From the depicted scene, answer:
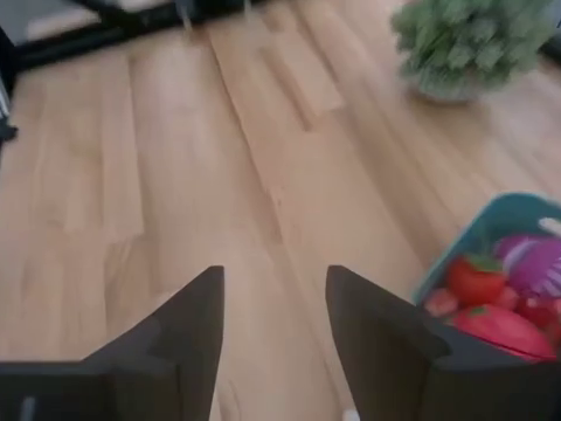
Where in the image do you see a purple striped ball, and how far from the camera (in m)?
(535, 261), 0.304 m

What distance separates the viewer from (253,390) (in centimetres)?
30.6

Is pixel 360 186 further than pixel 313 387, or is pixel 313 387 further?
pixel 360 186

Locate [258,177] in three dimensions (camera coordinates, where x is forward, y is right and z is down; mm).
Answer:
(435, -26, -38)

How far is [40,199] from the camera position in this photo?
0.446 m

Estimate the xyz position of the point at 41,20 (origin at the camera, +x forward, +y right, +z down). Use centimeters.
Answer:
(68.4, -46.0, -36.7)

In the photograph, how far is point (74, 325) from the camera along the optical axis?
1.142 ft

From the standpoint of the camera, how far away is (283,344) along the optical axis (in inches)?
12.80

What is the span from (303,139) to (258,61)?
18.1cm

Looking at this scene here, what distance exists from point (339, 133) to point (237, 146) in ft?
0.406

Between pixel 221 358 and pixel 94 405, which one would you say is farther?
pixel 221 358

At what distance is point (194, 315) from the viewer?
0.072 metres

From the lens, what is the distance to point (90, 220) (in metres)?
0.420

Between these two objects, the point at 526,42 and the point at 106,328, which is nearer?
the point at 106,328

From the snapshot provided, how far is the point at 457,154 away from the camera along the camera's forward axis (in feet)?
1.406

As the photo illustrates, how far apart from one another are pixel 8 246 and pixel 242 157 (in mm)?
292

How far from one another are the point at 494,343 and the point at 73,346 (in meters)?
0.349

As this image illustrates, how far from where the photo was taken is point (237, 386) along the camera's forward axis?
1.011 feet
